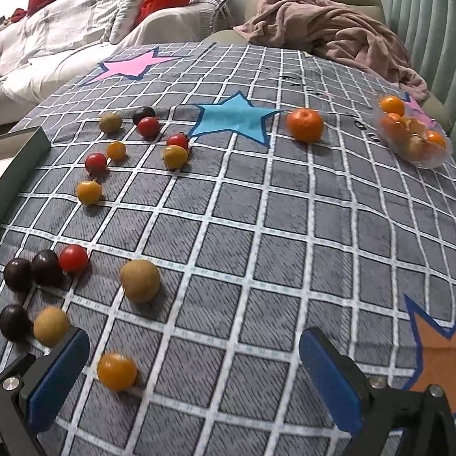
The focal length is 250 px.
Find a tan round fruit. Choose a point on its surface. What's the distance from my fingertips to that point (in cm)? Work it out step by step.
Where the fingertips would meet: at (195, 327), depth ≈ 12.9 cm
Tan round fruit: at (139, 275), depth ≈ 14.5 cm
Ahead = object depth - fingertip depth = 14.5 - 12.9 = 1.6 cm
Right of the fingertips ≈ -3.3 cm
Down from the fingertips ≈ -2.7 cm
Distance = √(ahead² + right² + down²) = √(1.6² + (-3.3)² + (-2.7)²) = 4.6 cm
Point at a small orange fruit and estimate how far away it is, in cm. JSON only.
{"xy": [304, 123], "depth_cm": 20.0}
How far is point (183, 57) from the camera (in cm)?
38.4
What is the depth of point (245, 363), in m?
0.134
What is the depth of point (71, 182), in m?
0.219
